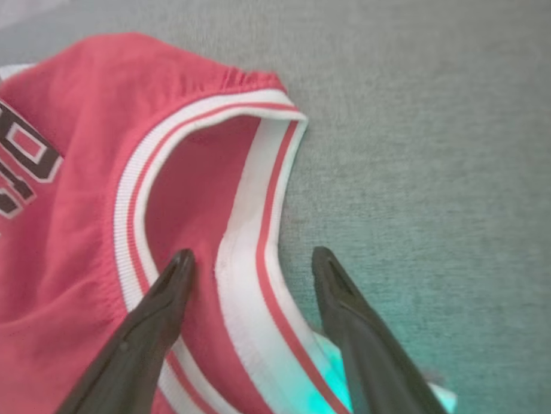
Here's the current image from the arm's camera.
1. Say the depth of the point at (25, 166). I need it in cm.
The depth at the point at (25, 166) is 11.6cm.
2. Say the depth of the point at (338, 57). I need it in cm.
The depth at the point at (338, 57) is 15.8cm.
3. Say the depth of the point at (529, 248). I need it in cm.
The depth at the point at (529, 248) is 11.3cm.
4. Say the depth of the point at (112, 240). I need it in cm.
The depth at the point at (112, 240) is 10.0cm.
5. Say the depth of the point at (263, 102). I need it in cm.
The depth at the point at (263, 102) is 13.0cm.
